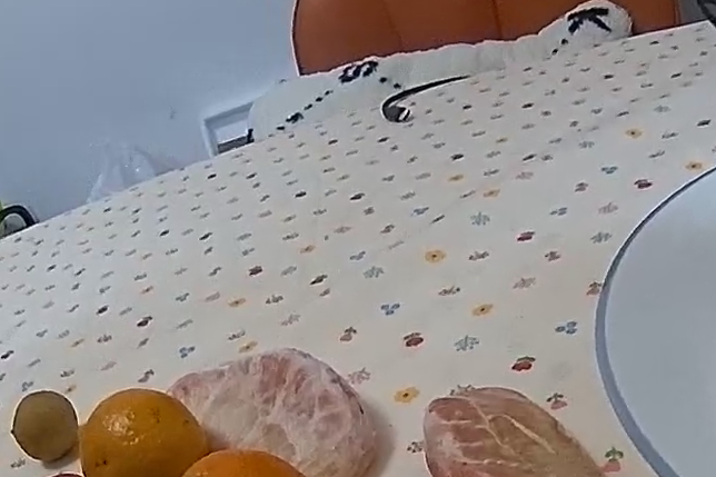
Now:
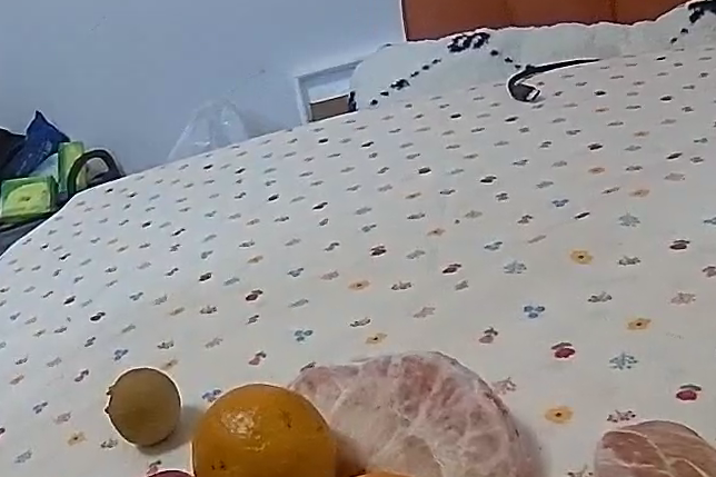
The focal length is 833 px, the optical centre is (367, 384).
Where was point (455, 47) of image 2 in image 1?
[345, 77]
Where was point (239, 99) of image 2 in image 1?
[149, 144]
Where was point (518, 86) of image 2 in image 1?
[392, 108]
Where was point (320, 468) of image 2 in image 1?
[189, 457]
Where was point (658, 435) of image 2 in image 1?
[483, 398]
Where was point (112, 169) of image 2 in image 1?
[28, 222]
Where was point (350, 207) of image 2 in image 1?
[233, 234]
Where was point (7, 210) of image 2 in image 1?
out of view
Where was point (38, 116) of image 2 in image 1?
out of view
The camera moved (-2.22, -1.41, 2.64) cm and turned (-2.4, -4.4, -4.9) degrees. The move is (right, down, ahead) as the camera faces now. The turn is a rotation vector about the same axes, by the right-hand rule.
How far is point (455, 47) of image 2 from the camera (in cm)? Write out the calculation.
In image 1: (345, 77)
Lens distortion: too large to triangulate
Depth by eye: about 88.2 cm
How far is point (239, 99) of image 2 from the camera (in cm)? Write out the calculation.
In image 1: (149, 144)
Lens distortion: too large to triangulate
Depth by eye: about 181.0 cm
